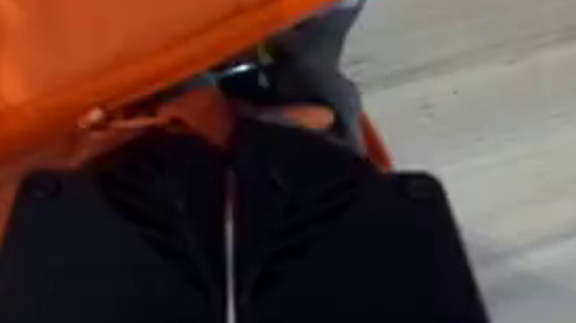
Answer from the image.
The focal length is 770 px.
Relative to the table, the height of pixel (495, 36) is 0.000 m.
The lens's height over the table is 0.252 m.
